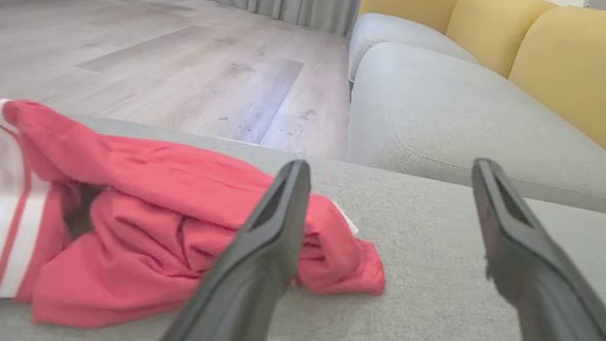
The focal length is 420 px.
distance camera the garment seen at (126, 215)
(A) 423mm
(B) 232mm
B
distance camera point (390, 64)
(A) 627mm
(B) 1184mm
B
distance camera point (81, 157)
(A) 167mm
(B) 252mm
B
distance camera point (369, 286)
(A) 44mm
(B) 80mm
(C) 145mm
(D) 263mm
D
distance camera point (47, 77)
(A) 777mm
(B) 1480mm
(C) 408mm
B
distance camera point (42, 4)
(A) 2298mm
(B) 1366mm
A
